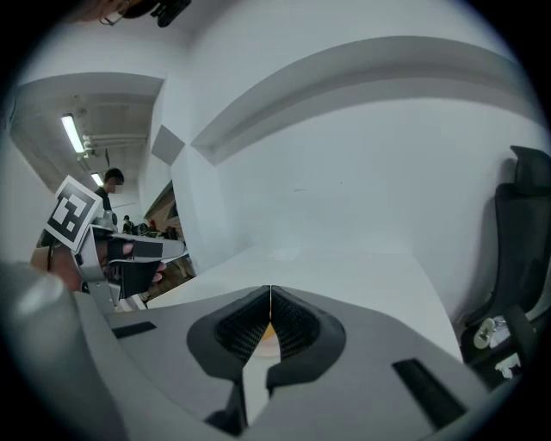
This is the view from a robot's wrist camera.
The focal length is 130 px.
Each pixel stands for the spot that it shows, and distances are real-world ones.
Input: Work out how far the spot at pixel [199, 150] is from the spot at pixel [172, 293].
Output: 85.0 centimetres
Input: distance from camera to the spot at pixel [337, 135]?
Output: 41.7 centimetres
Input: what depth is the spot at pixel [199, 150] at
Output: 75.0 centimetres
